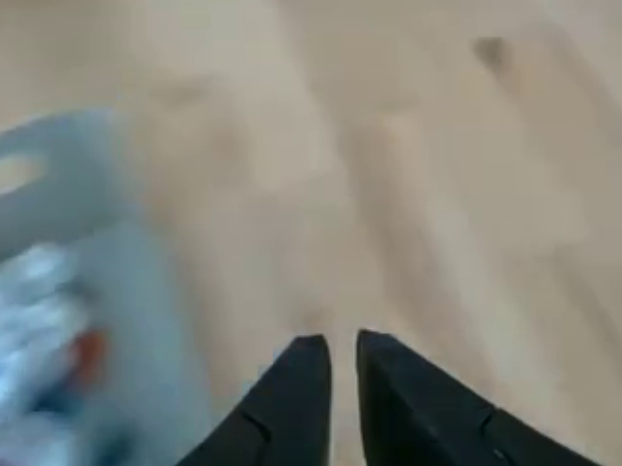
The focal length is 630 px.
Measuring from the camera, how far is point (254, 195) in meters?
0.327

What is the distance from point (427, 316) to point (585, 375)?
0.067m

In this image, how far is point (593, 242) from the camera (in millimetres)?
291

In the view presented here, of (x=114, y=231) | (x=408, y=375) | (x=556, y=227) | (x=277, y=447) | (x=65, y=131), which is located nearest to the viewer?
(x=277, y=447)

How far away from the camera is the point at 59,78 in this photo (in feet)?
1.284

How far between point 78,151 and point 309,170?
0.391 feet

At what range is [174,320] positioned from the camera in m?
0.294

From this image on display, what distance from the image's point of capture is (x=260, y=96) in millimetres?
362

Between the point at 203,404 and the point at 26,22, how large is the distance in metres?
0.307

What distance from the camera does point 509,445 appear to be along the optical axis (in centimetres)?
6.7

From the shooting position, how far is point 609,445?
247 millimetres

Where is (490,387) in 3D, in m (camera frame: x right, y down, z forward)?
(0.073, 0.064, 0.263)

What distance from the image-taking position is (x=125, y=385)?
0.916 ft

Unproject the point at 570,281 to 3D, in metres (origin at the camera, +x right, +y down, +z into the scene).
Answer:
(0.114, 0.022, 0.283)

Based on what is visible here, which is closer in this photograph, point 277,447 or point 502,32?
point 277,447

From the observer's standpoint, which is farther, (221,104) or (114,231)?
(221,104)

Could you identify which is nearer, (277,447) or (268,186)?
(277,447)

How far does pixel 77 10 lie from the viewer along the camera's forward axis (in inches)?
16.75

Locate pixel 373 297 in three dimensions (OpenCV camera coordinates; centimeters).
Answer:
(2.8, 2.9, 29.0)

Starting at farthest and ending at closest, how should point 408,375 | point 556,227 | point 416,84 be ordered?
point 416,84 → point 556,227 → point 408,375

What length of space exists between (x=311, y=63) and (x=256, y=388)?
1.028 feet

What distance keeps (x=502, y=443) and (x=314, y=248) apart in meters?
0.240

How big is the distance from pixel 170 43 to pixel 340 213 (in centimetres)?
17.1
